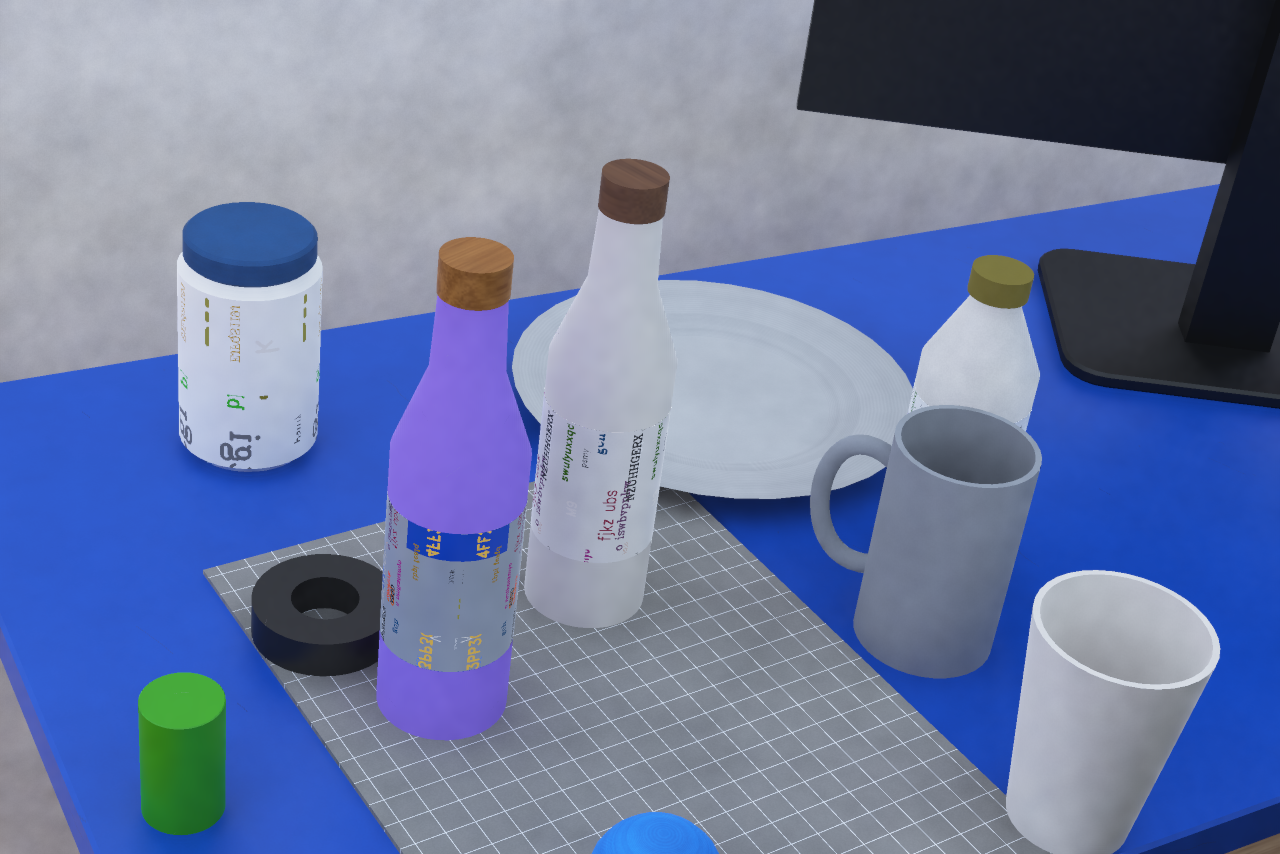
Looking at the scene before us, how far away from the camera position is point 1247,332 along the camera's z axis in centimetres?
126.1

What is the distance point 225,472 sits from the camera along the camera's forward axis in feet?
3.43

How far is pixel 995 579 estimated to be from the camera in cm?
94.5

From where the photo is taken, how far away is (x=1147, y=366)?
48.62 inches

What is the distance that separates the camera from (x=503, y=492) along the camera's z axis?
823mm

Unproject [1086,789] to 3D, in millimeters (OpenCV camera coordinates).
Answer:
(190, 154, 843)

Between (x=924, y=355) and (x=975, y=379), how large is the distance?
0.03 m

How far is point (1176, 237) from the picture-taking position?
1419 millimetres

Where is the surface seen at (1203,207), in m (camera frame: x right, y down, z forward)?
(0.418, -0.163, 1.467)

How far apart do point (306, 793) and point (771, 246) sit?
2.781ft

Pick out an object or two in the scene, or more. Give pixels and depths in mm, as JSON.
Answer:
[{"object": "cup", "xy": [1095, 718], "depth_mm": 818}]

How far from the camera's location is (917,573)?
0.94 metres

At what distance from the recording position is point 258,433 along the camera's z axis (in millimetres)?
1029

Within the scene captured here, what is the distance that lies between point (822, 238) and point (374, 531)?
0.71 m

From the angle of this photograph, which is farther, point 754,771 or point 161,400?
point 161,400

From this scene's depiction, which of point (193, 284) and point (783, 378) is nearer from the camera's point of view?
point (193, 284)

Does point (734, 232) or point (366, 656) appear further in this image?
point (734, 232)

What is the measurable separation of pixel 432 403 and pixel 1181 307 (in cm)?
66.9
